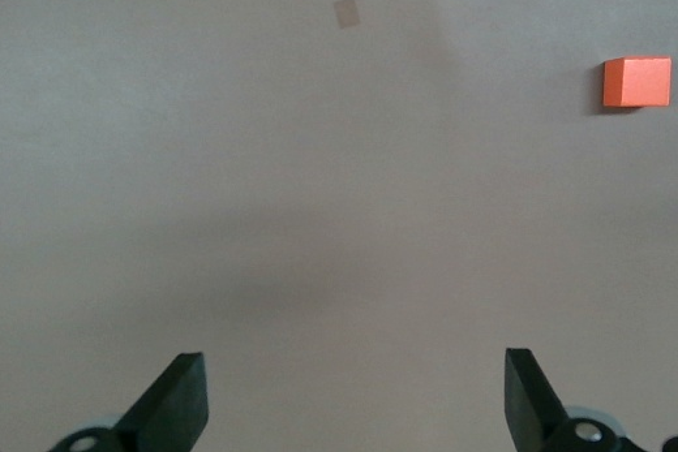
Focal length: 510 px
For the arm to point straight at the orange cube, its up/down shift in the gripper's own frame is 5 inches up.
Counting only the direction the gripper points, the orange cube is ahead of the jaw tips by 14 inches.
To center on the orange cube, the arm must translate right.
